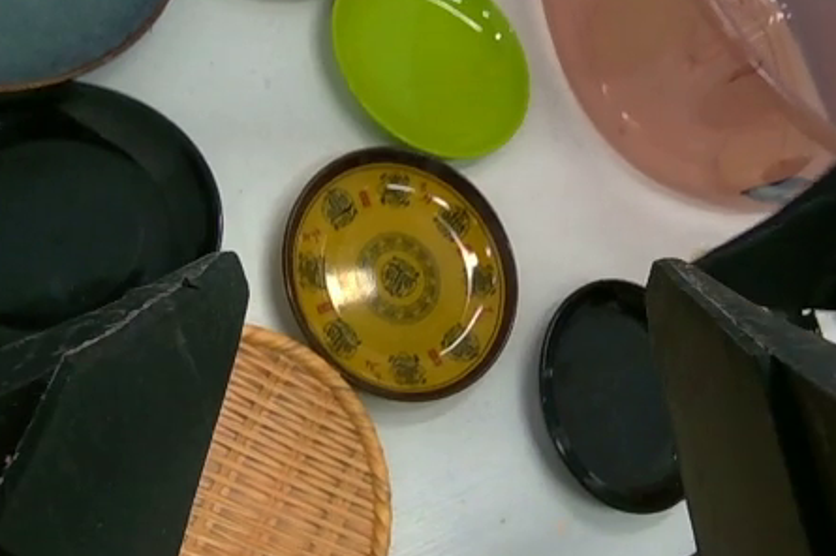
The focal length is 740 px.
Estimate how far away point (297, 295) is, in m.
0.392
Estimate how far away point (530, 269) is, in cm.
49.6
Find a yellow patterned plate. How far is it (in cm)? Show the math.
Pixel: (397, 252)
Edge pixels: (310, 184), (490, 363)
Size in the image = sqrt((490 - 310)^2 + (363 - 184)^2) = 254 px
Actual size ≈ 14.9 cm
Depth = focal length * actual size / size in the image = 740 * 14.9 / 254 = 43.4 cm
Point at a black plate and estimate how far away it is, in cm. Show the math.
Pixel: (605, 412)
Edge pixels: (580, 288), (625, 509)
Size in the image = sqrt((625 - 580)^2 + (509 - 288)^2) = 226 px
Actual size ≈ 13.9 cm
Depth = focal length * actual size / size in the image = 740 * 13.9 / 226 = 45.5 cm
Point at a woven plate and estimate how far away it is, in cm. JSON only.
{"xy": [288, 530], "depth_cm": 34.9}
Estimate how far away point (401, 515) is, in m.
0.392
